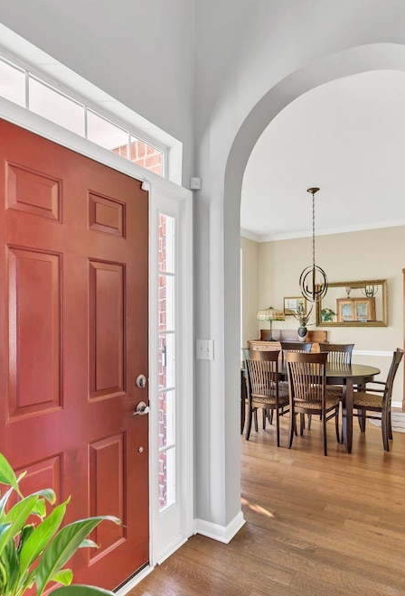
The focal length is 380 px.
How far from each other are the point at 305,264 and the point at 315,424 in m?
2.93

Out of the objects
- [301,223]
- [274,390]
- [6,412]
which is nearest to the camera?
[6,412]

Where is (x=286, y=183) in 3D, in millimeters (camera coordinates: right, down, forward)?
(972, -1308, 4470)

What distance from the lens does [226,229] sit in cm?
226

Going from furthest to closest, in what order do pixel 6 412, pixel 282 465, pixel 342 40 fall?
pixel 282 465
pixel 342 40
pixel 6 412

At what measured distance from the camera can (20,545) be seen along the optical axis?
74 centimetres

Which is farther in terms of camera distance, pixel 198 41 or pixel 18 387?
pixel 198 41

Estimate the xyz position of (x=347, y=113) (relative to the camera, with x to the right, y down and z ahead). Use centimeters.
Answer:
(112, -141, 298)

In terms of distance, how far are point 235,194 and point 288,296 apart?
4576 millimetres

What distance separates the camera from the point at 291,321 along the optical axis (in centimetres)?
666

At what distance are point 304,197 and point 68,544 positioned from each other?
15.8 feet

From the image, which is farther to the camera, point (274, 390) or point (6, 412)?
point (274, 390)

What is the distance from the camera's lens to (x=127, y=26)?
1.92 meters

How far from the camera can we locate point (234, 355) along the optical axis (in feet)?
7.59

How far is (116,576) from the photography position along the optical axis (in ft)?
5.62

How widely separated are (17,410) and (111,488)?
0.63 meters

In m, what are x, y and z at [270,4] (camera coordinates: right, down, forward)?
(0.37, -1.57, 2.16)

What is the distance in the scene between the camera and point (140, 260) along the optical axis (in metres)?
1.95

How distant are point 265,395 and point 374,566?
221 centimetres

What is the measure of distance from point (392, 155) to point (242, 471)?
10.6 ft

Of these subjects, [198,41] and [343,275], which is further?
[343,275]

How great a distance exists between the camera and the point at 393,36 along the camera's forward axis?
177 cm

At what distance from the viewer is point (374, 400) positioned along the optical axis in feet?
12.7
